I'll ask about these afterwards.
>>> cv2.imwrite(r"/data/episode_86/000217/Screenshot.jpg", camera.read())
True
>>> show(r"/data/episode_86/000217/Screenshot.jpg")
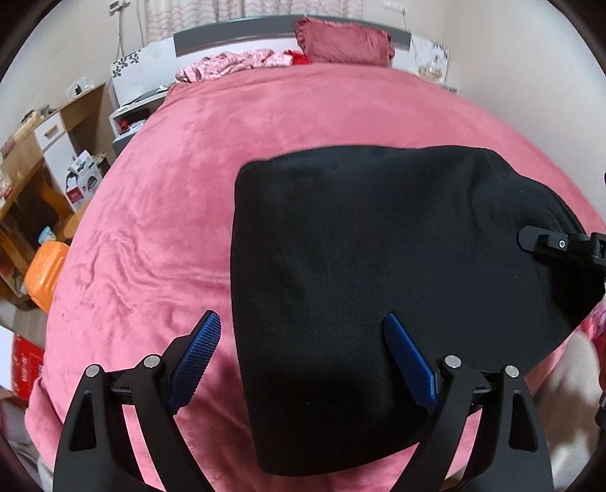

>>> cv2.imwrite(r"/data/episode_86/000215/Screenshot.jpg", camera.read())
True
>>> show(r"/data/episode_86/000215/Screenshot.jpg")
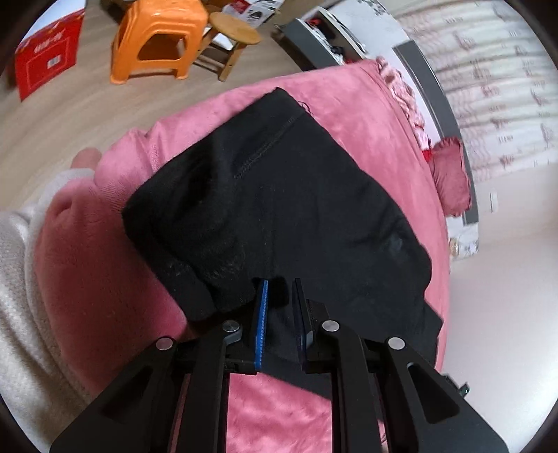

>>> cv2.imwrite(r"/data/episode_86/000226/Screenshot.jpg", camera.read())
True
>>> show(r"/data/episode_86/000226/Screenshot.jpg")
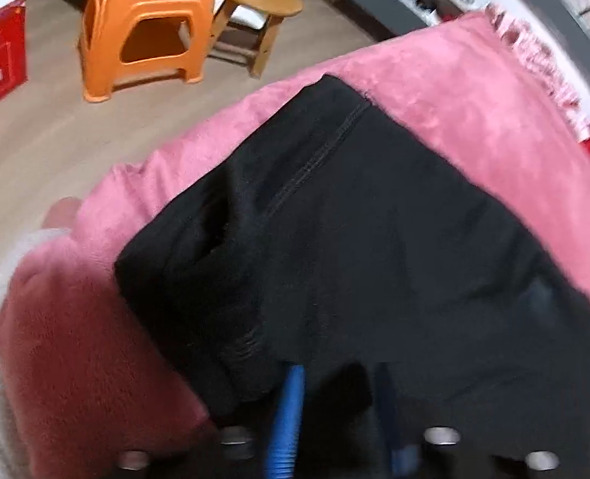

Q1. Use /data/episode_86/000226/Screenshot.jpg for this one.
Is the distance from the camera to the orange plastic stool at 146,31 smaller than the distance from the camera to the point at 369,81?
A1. No.

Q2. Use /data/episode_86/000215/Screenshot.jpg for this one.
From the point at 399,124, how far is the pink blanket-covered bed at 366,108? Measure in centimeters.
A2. 41.4cm.

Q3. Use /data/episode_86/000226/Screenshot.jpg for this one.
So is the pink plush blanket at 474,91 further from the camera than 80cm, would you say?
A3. No.

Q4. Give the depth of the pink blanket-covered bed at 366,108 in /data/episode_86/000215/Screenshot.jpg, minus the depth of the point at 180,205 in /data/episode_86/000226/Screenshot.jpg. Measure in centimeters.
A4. 30.0cm.

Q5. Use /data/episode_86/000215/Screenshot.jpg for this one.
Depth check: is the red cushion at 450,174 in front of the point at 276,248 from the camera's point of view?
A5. No.

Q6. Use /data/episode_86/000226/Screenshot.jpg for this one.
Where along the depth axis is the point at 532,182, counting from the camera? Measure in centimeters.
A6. 36.8cm.

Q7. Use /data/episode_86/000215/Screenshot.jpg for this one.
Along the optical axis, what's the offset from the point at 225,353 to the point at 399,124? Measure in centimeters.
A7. 63.3cm.

